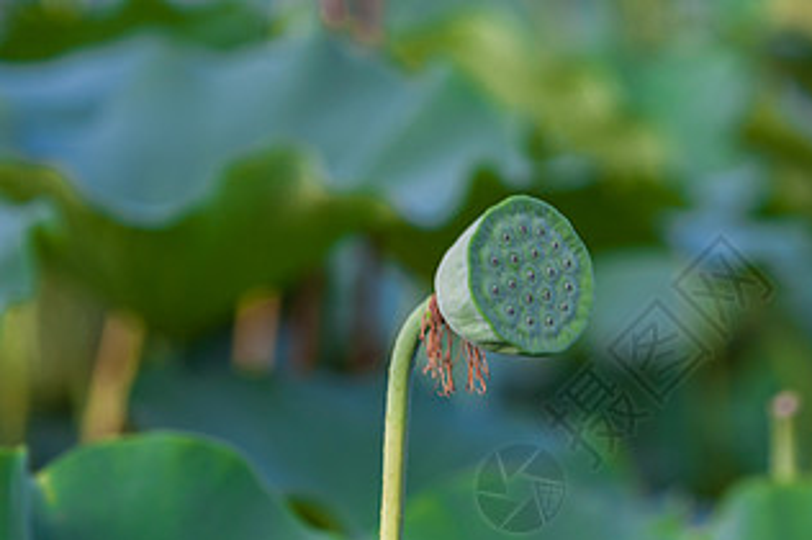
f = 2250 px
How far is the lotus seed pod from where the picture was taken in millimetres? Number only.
1113
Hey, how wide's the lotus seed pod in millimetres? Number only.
77
